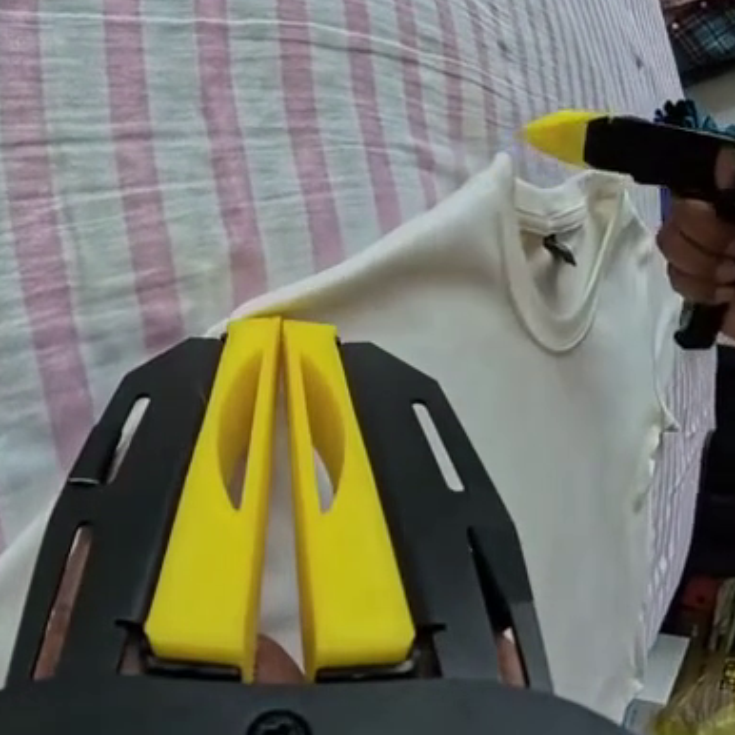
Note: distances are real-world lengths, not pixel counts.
| direct distance the spot at pixel 330,231–the spot at pixel 277,86 | 6 cm |
| the spot at pixel 345,103 camera range | 22 cm |
| est. distance the spot at pixel 320,225 to the spot at pixel 730,475 | 181 cm |
| depth at the spot at pixel 277,86 | 20 cm |
| the spot at pixel 330,231 depth from viewpoint | 22 cm |
| the spot at pixel 730,475 vs the spot at pixel 480,410 nearer camera | the spot at pixel 480,410 |
| camera-to-spot at pixel 320,225 distance | 21 cm |
| the spot at pixel 198,254 depth estimate | 18 cm |
